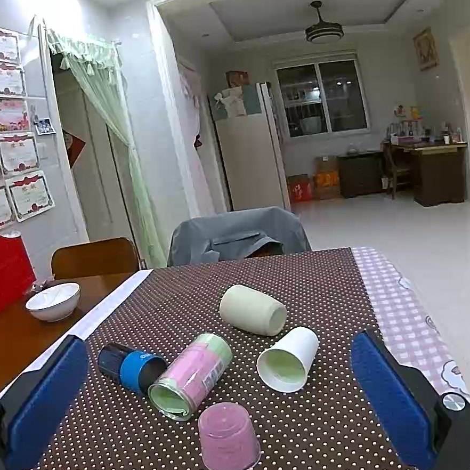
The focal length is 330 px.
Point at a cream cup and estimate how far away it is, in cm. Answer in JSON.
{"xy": [253, 311], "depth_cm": 53.2}
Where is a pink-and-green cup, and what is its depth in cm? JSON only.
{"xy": [192, 375], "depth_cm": 39.7}
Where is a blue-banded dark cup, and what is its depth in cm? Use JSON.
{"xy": [130, 367], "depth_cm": 43.4}
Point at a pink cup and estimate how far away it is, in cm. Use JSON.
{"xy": [229, 439], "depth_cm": 28.0}
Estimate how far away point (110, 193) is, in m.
2.50
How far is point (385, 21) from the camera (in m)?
3.46
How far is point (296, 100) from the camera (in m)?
4.63
